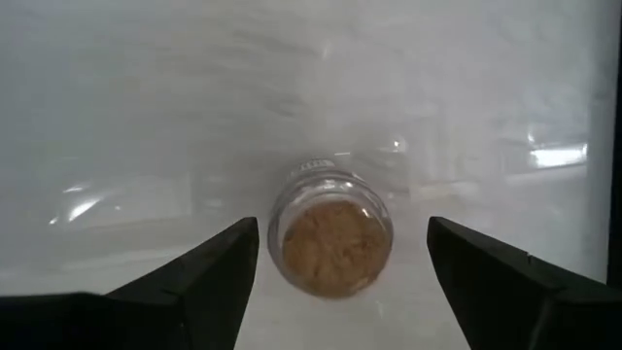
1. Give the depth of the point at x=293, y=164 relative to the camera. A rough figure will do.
The camera is separated from the point at x=293, y=164 by 15 cm.
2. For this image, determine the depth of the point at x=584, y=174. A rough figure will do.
The camera is separated from the point at x=584, y=174 by 16 cm.
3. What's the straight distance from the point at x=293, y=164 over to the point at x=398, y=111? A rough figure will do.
The point at x=398, y=111 lies at a distance from the point at x=293, y=164 of about 6 cm.
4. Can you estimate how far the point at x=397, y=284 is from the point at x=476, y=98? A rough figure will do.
Between the point at x=476, y=98 and the point at x=397, y=284, the distance is 10 cm.
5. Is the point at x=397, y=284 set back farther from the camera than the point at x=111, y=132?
yep
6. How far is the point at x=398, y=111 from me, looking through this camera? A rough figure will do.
Relative to the camera, the point at x=398, y=111 sits at a depth of 15 cm.
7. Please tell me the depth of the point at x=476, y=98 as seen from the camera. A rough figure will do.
In this image, the depth of the point at x=476, y=98 is roughly 15 cm.
